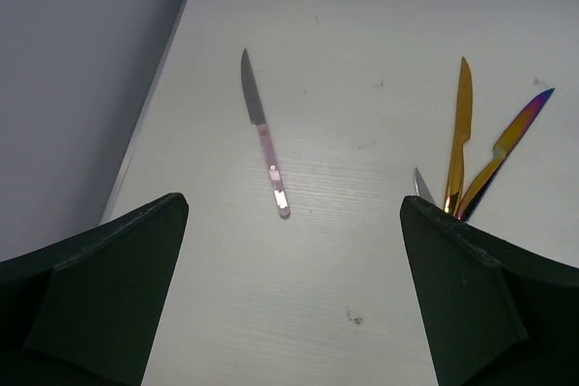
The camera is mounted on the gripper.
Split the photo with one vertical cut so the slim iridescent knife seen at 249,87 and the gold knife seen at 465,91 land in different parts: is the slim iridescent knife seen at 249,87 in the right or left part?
left
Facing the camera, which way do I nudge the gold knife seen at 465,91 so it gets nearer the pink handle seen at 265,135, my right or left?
right
